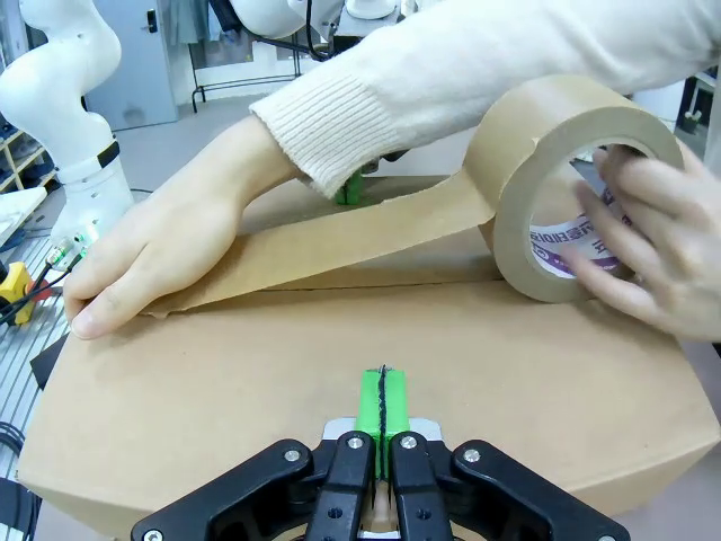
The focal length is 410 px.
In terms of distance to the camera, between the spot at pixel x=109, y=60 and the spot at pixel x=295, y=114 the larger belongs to the spot at pixel x=109, y=60.
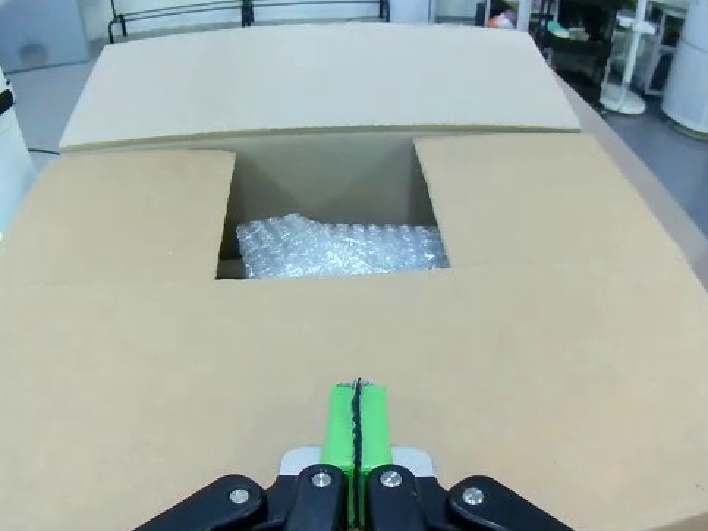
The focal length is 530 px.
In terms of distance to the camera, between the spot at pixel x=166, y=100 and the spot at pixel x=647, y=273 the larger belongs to the spot at pixel x=166, y=100.
